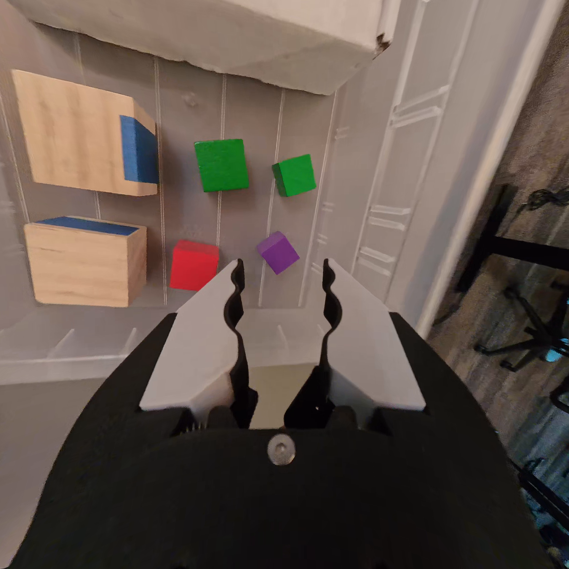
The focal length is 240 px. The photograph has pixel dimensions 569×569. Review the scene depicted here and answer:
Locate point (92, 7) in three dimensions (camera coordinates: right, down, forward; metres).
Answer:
(-0.076, -0.110, 0.094)

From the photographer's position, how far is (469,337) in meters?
1.520

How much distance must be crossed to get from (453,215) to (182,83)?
153 mm

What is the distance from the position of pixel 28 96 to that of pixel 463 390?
0.178 meters

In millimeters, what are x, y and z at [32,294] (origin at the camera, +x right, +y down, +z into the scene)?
(-158, 6, 149)

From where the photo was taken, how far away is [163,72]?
0.128 m

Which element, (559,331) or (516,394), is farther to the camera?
(516,394)

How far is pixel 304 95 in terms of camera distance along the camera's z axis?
0.489ft

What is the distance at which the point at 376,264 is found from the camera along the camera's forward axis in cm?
12.8

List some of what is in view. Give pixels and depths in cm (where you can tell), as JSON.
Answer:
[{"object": "closed white box", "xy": [200, 33], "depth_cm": 10.2}, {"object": "small purple cube", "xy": [278, 252], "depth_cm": 16.2}, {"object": "red cube", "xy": [193, 265], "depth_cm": 14.2}, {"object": "clear plastic bin", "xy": [385, 172]}]

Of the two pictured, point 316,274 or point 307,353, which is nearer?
point 307,353

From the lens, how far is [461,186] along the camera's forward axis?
8.9 cm

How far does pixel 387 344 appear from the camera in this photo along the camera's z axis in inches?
3.12

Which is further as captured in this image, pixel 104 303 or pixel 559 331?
pixel 559 331

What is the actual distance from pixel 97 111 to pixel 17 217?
90 millimetres

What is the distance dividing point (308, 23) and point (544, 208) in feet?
6.005

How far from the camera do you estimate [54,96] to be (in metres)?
0.092

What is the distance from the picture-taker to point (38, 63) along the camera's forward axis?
11.5cm
